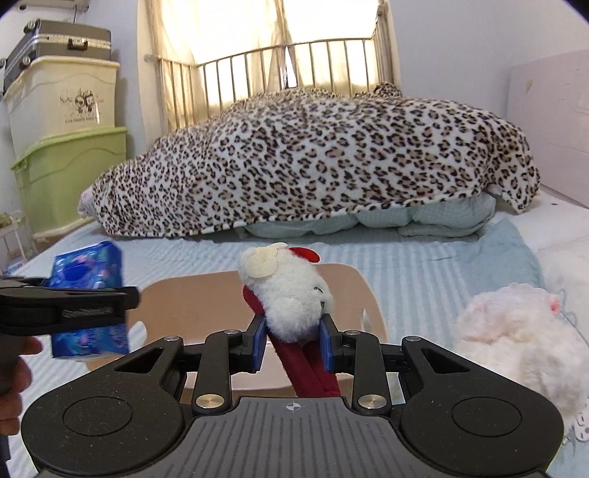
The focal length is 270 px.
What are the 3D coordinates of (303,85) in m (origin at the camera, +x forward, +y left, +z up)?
(1.664, -0.073, 1.215)

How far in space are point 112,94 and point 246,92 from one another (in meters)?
0.981

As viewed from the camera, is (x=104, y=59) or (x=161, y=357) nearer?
(x=161, y=357)

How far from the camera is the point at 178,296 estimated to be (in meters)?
0.370

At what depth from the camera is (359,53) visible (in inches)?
57.71

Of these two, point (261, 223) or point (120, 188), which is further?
point (120, 188)

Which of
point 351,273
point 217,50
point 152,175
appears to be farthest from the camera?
point 217,50

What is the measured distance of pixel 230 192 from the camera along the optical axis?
0.682 m

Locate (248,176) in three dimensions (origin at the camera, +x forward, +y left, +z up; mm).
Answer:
(654, 110, 202)

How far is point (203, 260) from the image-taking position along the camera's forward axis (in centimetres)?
65.0

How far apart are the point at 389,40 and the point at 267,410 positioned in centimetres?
164.0

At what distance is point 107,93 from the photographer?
108.5cm

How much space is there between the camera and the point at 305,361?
12.0cm

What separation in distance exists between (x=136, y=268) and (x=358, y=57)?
1.849 metres

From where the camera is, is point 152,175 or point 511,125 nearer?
point 511,125

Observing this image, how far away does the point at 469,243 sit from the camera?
1.899 feet

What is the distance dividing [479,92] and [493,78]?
0.130 m

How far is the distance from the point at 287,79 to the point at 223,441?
2089 millimetres

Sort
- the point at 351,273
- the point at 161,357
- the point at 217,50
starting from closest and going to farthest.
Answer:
the point at 161,357 → the point at 351,273 → the point at 217,50

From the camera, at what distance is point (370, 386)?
0.063 meters

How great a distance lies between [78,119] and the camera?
3.062 feet

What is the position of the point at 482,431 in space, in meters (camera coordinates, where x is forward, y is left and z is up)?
(0.039, -0.040, -0.037)

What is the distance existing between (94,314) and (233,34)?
2.247m
